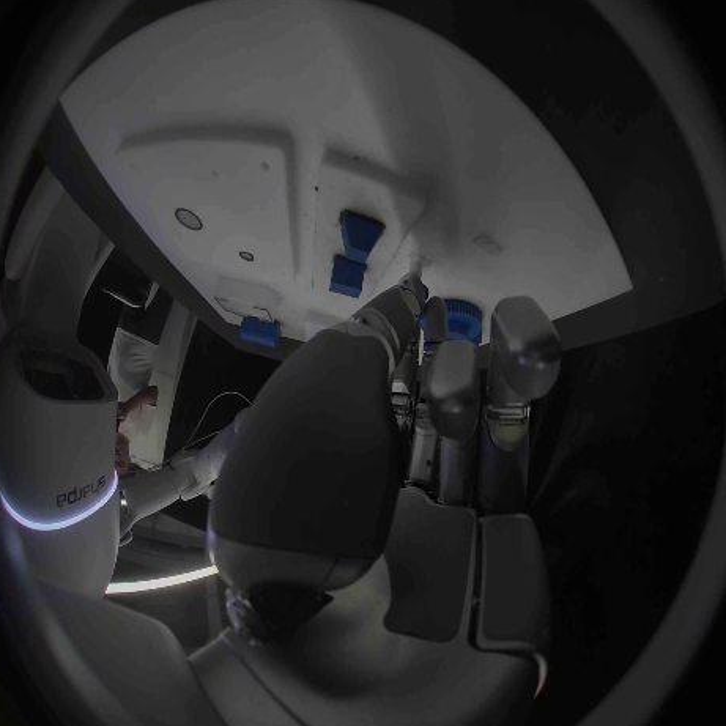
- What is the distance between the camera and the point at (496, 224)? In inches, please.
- Estimated at 3.7 inches.
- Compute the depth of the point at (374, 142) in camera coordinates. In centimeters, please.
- About 7.4 centimeters.
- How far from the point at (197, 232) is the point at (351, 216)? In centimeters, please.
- 12.3 centimeters or so.
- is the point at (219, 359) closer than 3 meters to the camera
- Yes.
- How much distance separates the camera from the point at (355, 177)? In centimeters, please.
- The point at (355, 177) sits about 8.2 centimeters away.
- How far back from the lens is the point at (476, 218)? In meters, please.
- Depth: 0.096 meters.
